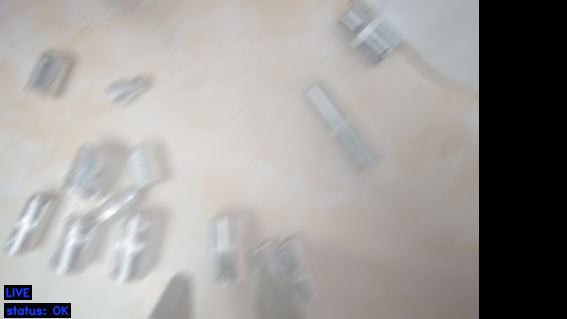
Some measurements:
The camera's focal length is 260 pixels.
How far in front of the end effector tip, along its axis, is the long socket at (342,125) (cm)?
6.5 centimetres.
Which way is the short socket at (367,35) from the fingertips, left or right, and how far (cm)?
Right by 7.3 centimetres.
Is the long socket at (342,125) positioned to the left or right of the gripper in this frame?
Right.
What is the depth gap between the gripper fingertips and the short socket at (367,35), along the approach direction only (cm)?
7.9 centimetres.
